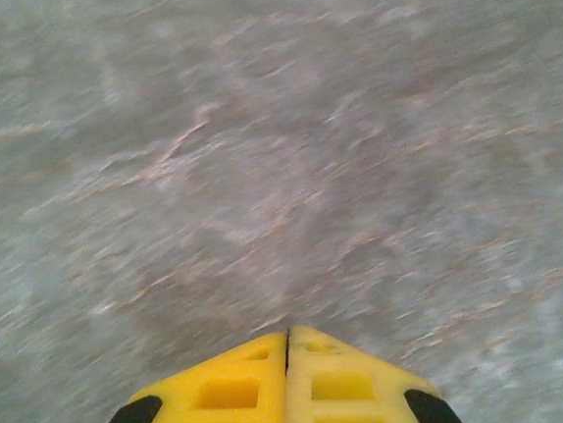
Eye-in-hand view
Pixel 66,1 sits 11.0 cm from the camera.
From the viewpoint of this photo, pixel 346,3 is 13.3 cm away.
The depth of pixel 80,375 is 9.7 cm.
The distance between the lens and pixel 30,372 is 9.4 cm.
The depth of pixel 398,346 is 11.7 cm.
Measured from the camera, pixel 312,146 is 12.1 cm away.
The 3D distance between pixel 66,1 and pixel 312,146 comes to 8.3 cm.
